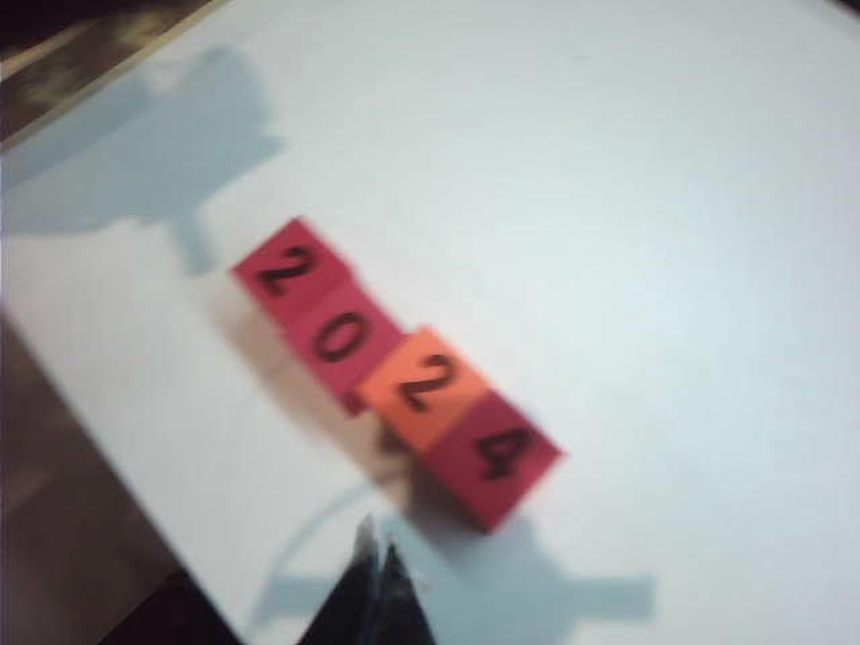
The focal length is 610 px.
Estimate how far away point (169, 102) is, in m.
0.449
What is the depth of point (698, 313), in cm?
36.7
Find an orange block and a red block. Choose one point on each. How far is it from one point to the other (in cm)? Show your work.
Orange block: at (422, 386), depth ≈ 30.9 cm
Red block: at (491, 457), depth ≈ 29.6 cm
Offset across the image ≈ 4.7 cm
Depth offset = 30.9 - 29.6 = 1.3 cm
Distance = sqrt(offset across the image^2 + depth offset^2) = sqrt(4.7^2 + 1.3^2) = 4.9 cm
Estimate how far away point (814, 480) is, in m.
0.330
